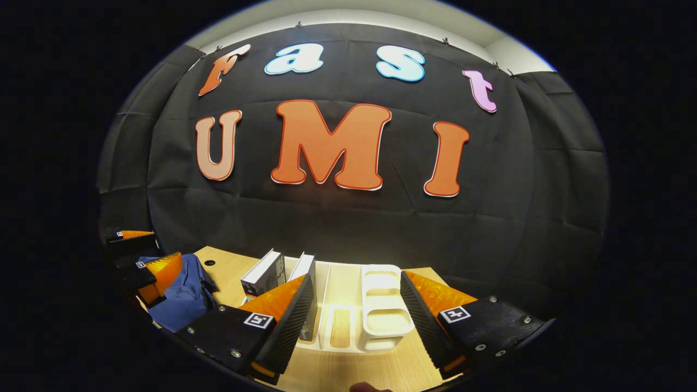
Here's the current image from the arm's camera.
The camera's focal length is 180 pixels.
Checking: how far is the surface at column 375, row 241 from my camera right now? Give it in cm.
60.4 cm

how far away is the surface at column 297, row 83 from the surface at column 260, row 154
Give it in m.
0.301 m

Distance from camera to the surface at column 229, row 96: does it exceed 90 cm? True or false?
False

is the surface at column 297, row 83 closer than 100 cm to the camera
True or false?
True

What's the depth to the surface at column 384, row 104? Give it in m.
0.466 m

